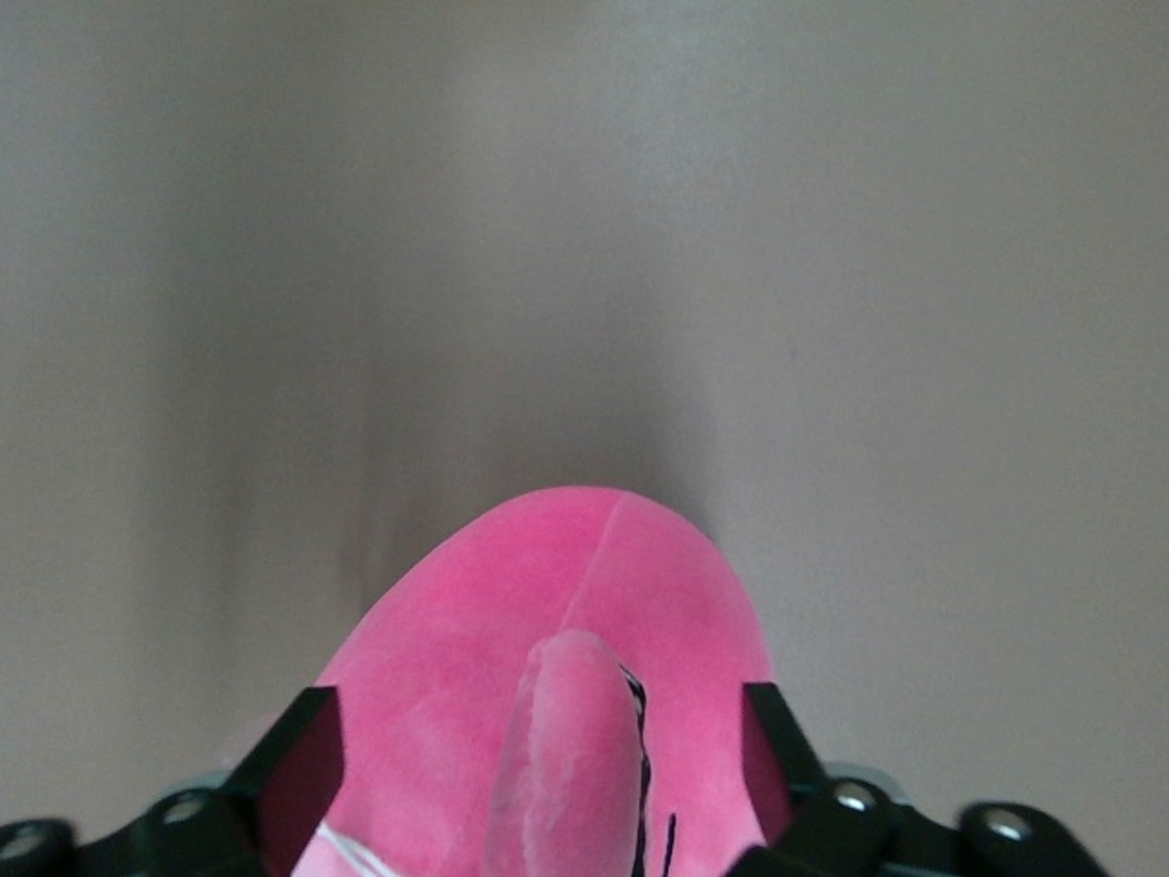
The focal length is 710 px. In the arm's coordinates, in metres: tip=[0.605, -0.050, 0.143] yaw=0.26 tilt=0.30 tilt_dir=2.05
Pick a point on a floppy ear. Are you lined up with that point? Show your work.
Floppy ear: pixel (570, 750)
Where the gripper would land: (553, 682)
Error right in the image ≈ 0.004 m
Error up in the image ≈ -0.015 m
Image right, in the arm's axes = (cos(yaw), sin(yaw)) = (cos(0.26), sin(0.26)) = (0.966, 0.257)
Image up, in the arm's axes = (-sin(yaw), cos(yaw)) = (-0.257, 0.966)
Move = error right × image right + error up × image up = 0.004 × (0.966, 0.257) + (-0.015) × (-0.257, 0.966) = (0.008, -0.013) m
Target = tip + move = (0.605, -0.050) + (0.008, -0.013) = (0.613, -0.063) m
Length of the move = √(0.008² + (-0.013)²) = 0.015 m
Lined up (within 0.02 m)? 0.015 < 0.02, so yes
